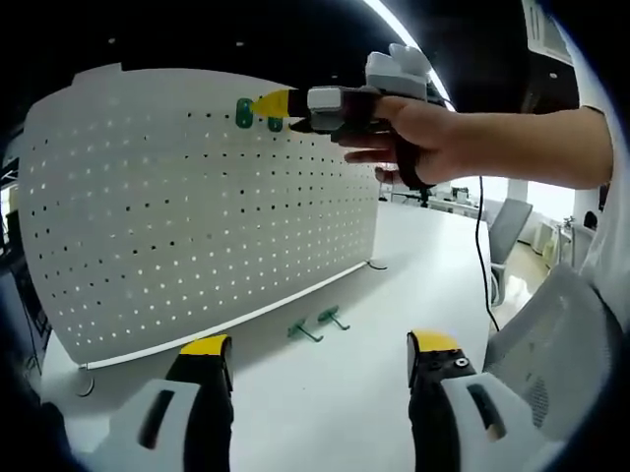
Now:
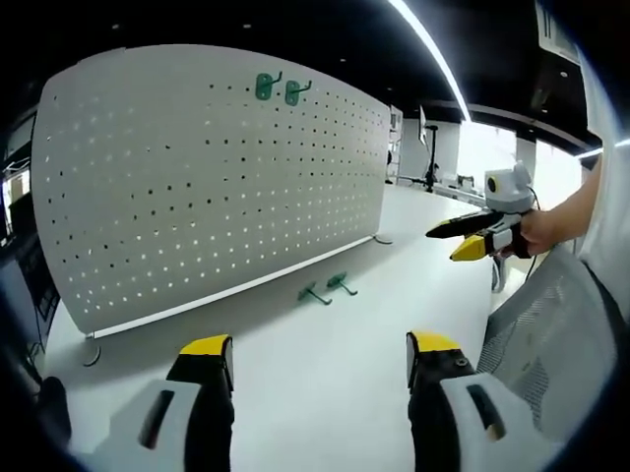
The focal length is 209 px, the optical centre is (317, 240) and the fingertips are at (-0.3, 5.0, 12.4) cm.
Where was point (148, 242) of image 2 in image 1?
[143, 278]
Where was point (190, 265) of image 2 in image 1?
[185, 300]
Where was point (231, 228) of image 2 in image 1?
[227, 262]
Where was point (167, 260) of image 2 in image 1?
[161, 296]
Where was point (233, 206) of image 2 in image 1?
[230, 239]
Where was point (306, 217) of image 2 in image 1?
[306, 246]
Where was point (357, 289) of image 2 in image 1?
[349, 323]
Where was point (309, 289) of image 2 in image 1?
[299, 325]
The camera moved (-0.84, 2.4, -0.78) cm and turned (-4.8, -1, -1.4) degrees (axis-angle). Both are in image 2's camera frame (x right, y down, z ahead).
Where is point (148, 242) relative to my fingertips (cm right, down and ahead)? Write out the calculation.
Match in image 1: (143, 278)
Lens distortion: too large to triangulate
Estimated depth ~ 19.6 cm
Right of the camera ~ -21.0 cm
Down from the camera ~ 0.3 cm
From the fingertips = (right, down, depth) - fingertips = (-21.0, 0.3, 19.6) - (-0.3, 5.0, 12.4) = (-20.7, -4.7, 7.2) cm
Is that point where the fingertips would close? no
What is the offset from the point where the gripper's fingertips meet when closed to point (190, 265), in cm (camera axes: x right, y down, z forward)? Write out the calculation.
Match in image 1: (185, 300)
Lens distortion: too large to triangulate
Estimated depth ~ 24.9 cm
Right of the camera ~ -17.6 cm
Down from the camera ~ 3.4 cm
From the fingertips = (right, down, depth) - fingertips = (-17.6, 3.4, 24.9) - (-0.3, 5.0, 12.4) = (-17.3, -1.6, 12.5) cm
Is that point where the fingertips would close? no
